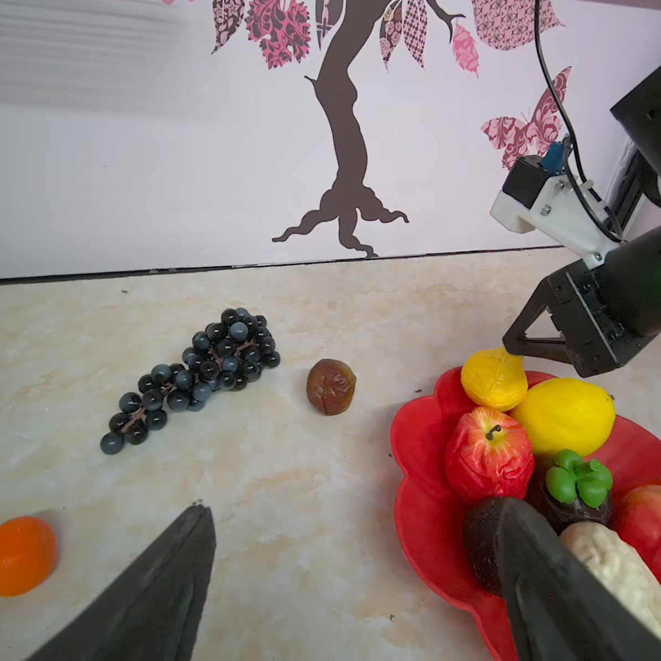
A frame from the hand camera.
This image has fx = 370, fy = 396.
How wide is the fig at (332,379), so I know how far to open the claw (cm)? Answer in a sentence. The fig at (332,379) has a width of 4.6cm.
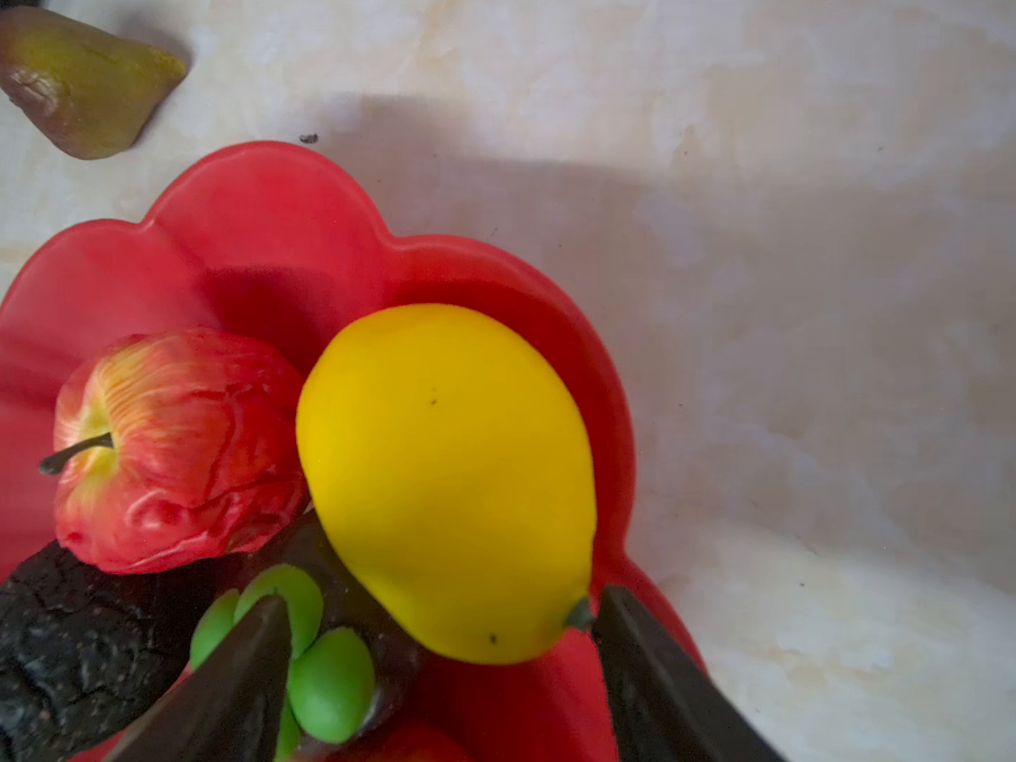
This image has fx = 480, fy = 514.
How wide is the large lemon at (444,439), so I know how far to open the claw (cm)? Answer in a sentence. The large lemon at (444,439) has a width of 5.6cm.
